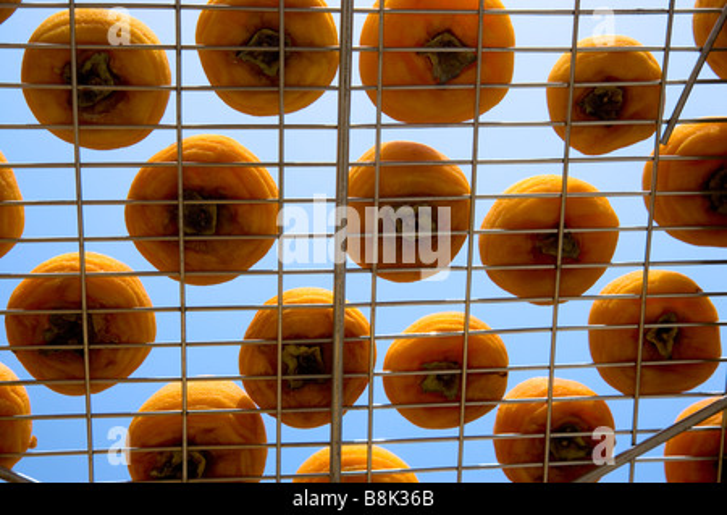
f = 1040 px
**Question:** depth from camera for the persimmon located at (204, 210)
Reply in plain English.
**Answer:** I'd say 466 mm.

**Question:** Next, the distance between the persimmon calyx located at (176, 465) and the persimmon located at (204, 210). Reply in plain English.
**Answer:** Just about 118 mm.

**Question:** Find the distance between the persimmon calyx located at (176, 465) and the camera. Reply in plain English.
**Answer:** 478 mm or so.

**Question:** If I'm looking through this camera, how far away is the spot at pixel (346, 354)? Reply in plain English.
**Answer:** Somewhere near 483 mm.

